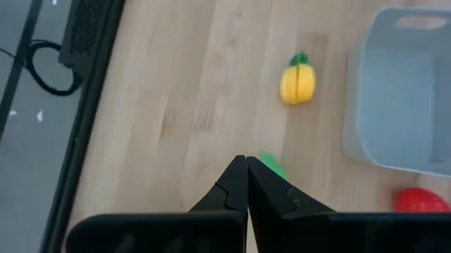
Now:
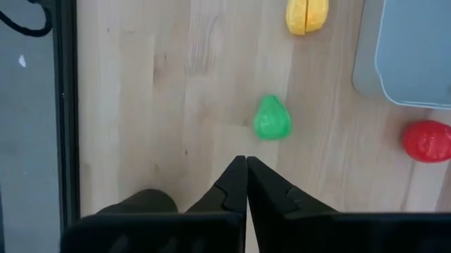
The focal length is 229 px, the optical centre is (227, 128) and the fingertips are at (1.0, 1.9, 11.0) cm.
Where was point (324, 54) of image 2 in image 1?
[314, 122]
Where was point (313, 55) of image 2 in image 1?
[305, 122]
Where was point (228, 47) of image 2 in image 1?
[230, 109]
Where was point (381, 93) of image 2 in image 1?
[362, 152]
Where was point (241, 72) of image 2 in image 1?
[240, 131]
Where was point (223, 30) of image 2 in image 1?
[226, 95]
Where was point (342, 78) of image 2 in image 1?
[332, 143]
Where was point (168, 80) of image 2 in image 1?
[174, 134]
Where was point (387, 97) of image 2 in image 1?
[369, 158]
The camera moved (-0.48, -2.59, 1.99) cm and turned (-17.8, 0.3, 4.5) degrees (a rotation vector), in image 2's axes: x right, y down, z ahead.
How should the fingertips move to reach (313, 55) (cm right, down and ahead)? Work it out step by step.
Same point in image 1: (305, 122)
Lens distortion: small
With the camera's turn undone = (305, 122) rotated by (17.8, -0.3, -4.5) degrees = (305, 41)
Disparity in y = 41 - 55 = -14 px
Pixels from centre = 41 - 128 = -87 px
Depth = (focal length × move down - pixels from centre × move ahead) / disparity = (229 × (-2.59) - (-87) × 1.99) / (-14) = (-593.11 - (-173.13)) / (-14) = -419.98 / (-14) = 30.0 cm
Right of the camera ≈ 11.4 cm
Down from the camera ≈ -9.7 cm
From the fingertips = (right, down, depth) - fingertips = (11.4, -9.7, 30.0) - (1.0, 1.9, 11.0) = (10.4, -11.6, 19.0) cm
Between the fingers? no
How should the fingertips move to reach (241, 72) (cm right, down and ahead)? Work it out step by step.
Same point in image 1: (240, 131)
Lens distortion: small
With the camera's turn undone = (240, 131) rotated by (17.8, -0.3, -4.5) degrees = (237, 57)
Disparity in y = 57 - 72 = -15 px
Pixels from centre = 57 - 128 = -71 px
Depth = (focal length × move down - pixels from centre × move ahead) / disparity = (229 × (-2.59) - (-71) × 1.99) / (-15) = (-593.11 - (-141.29)) / (-15) = -451.82 / (-15) = 30.1 cm
Right of the camera = (x - centre x) × depth / focal length = (241 - 227) × 30.1 / 229 = 1.8 cm
Down from the camera = (y - centre y) × depth / focal length = (72 - 128) × 30.1 / 229 = -7.4 cm
From the fingertips = (right, down, depth) - fingertips = (1.8, -7.4, 30.1) - (1.0, 1.9, 11.0) = (0.8, -9.3, 19.1) cm
Between the fingers? no
